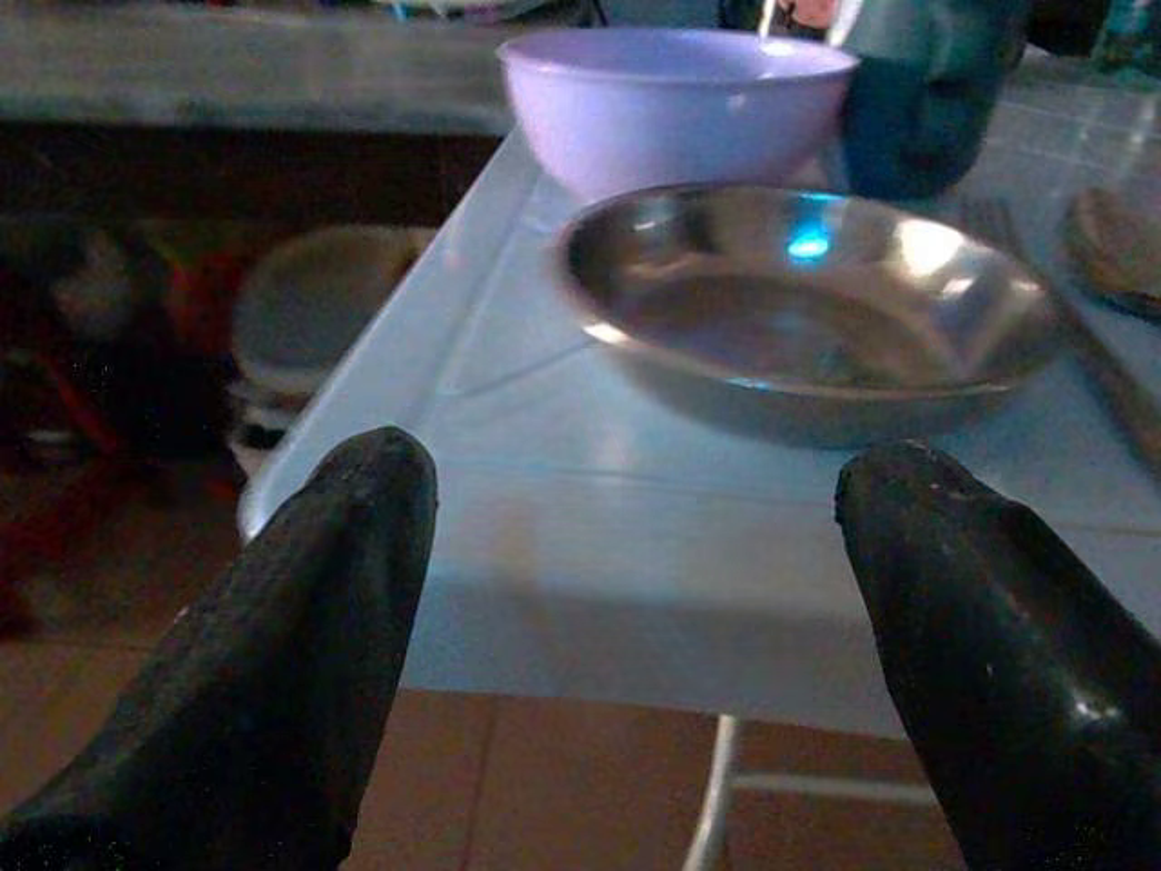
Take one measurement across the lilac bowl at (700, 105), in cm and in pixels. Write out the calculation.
Real size: about 12.4 cm
Edges: (516, 122), (845, 92)
Apparent size = sqrt((845 - 516)^2 + (122 - 92)^2) = 330 px
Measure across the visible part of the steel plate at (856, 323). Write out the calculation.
Real size: about 12.1 cm
Edges: (565, 285), (1054, 350)
Apparent size = sqrt((1054 - 565)^2 + (350 - 285)^2) = 493 px
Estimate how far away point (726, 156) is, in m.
0.252
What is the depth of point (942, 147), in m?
0.296
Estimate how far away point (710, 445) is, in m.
0.179
